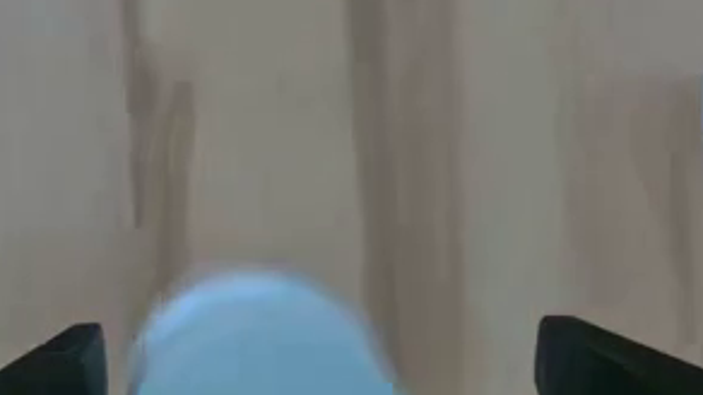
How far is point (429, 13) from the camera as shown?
17.5 cm

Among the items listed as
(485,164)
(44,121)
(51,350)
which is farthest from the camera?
(485,164)

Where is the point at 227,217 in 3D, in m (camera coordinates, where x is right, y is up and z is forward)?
(-0.027, -0.004, 0.163)

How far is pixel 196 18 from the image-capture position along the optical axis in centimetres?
16.3

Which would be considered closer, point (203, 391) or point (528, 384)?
point (203, 391)

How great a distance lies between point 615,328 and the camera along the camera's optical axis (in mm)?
182

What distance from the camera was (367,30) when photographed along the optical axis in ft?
0.562

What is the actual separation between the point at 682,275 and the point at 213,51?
116 mm

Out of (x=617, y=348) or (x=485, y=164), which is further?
(x=485, y=164)

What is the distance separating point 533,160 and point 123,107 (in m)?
0.090

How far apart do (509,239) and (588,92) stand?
0.038 meters

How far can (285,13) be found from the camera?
0.549ft

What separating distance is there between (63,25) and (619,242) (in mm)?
130

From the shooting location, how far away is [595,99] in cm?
18.3

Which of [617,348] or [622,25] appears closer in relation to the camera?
[617,348]

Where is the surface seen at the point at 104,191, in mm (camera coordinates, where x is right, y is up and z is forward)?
(-52, 1, 158)

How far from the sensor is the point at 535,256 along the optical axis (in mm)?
178

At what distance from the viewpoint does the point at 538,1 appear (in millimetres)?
181

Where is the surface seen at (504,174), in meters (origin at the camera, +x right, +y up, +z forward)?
(0.033, 0.005, 0.177)

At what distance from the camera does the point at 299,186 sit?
6.57 inches

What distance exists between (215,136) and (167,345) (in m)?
0.074

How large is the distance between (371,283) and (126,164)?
58 mm

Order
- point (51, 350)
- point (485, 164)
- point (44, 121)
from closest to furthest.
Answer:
point (51, 350), point (44, 121), point (485, 164)
